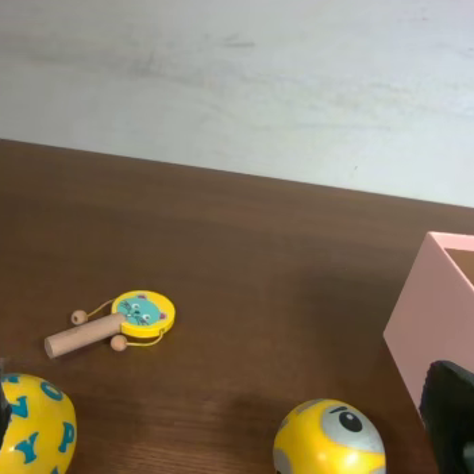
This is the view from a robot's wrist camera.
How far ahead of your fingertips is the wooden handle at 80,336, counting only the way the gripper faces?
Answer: That'd be 0.172 metres.
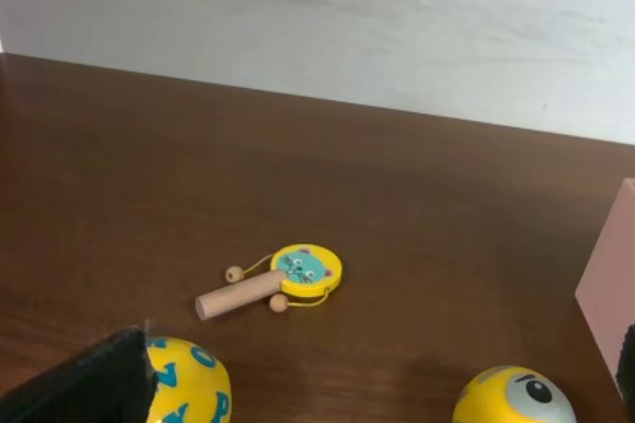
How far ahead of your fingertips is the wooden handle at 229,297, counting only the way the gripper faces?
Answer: That'd be 0.170 metres.
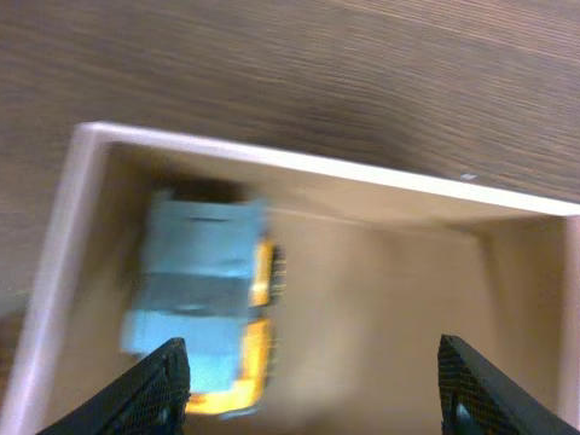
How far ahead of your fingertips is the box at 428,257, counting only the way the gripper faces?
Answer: That'd be 0.135 metres.
